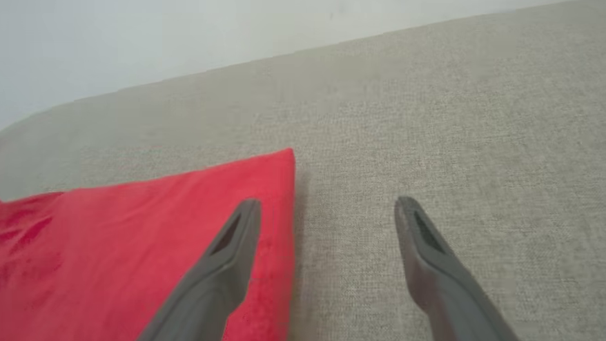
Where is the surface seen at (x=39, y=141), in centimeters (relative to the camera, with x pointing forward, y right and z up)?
(38.5, -27.8, 3.0)

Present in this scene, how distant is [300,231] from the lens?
0.174 meters

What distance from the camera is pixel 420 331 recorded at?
4.74 inches

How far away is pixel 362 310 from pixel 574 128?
0.150m

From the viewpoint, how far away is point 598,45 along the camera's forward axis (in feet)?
0.733

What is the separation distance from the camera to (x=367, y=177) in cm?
18.8

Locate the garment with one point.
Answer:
(91, 284)

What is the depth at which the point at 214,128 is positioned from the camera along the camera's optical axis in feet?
0.939

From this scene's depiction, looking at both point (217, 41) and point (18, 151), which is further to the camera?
point (217, 41)

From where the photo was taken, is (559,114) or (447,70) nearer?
(559,114)

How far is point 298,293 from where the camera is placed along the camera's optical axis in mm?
149

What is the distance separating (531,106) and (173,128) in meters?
0.273

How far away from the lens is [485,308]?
65 mm

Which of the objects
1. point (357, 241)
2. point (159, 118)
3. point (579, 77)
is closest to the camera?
point (357, 241)

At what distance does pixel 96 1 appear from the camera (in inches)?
24.72

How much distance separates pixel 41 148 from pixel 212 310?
38.4cm

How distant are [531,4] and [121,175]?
56.8 cm

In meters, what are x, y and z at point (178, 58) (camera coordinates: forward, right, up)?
(0.658, -0.224, 0.203)
